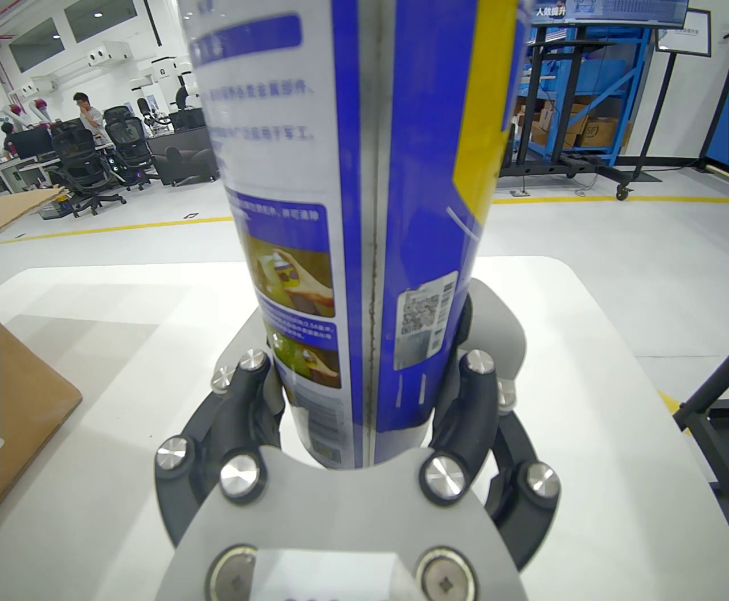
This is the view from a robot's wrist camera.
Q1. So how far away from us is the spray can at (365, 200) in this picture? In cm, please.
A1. It's about 5.2 cm away.

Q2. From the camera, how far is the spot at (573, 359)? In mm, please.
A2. I'd estimate 224 mm.

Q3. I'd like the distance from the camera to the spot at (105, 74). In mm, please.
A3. 4321 mm from the camera.

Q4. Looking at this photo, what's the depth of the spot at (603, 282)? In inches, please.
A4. It's about 44.3 in away.

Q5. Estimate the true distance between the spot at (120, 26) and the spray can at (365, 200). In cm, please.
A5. Roughly 683.4 cm.

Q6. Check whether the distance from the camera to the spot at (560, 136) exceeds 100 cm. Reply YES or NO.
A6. YES.

